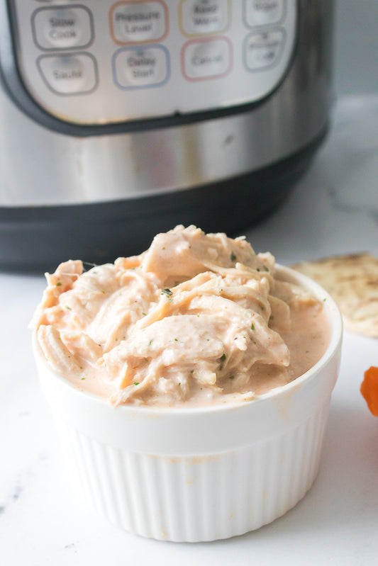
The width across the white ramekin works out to 3.3 inches.
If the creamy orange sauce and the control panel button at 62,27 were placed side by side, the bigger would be the creamy orange sauce.
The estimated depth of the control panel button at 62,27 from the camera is 14.5 inches.
